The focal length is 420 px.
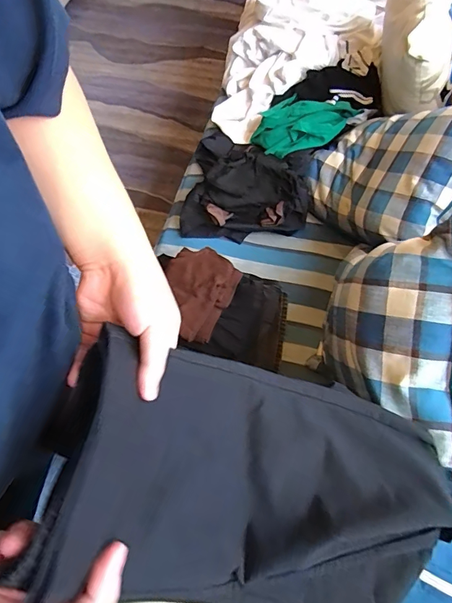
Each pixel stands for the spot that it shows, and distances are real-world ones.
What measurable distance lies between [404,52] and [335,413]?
0.800 metres

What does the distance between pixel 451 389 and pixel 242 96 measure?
37.71 inches

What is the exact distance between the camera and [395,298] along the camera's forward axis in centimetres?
58.4

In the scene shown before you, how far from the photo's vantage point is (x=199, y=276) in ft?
2.749

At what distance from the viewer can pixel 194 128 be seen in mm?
1618

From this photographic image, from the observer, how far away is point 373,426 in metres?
0.483

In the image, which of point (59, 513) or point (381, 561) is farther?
point (381, 561)

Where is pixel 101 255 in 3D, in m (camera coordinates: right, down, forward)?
(-0.103, -0.041, 0.351)

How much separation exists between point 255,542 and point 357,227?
2.157 feet

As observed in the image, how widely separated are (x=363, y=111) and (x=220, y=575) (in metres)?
1.011

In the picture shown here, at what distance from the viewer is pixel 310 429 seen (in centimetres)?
46.3

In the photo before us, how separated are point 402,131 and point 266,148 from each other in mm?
347

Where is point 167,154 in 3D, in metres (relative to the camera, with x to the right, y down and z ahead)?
(-0.237, -0.608, 1.638)

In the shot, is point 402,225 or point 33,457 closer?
point 33,457

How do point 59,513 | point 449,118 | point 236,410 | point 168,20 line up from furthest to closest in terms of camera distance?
point 168,20
point 449,118
point 236,410
point 59,513

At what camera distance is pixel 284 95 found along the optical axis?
106.3cm

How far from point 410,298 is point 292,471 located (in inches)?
11.30

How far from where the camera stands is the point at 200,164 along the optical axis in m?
1.108

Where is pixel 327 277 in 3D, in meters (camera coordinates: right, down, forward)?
(0.242, -0.062, 0.978)

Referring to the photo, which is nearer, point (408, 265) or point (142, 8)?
point (408, 265)

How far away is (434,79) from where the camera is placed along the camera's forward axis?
33.11 inches

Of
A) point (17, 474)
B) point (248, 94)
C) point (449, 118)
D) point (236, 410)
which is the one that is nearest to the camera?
point (17, 474)

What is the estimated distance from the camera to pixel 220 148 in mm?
1082
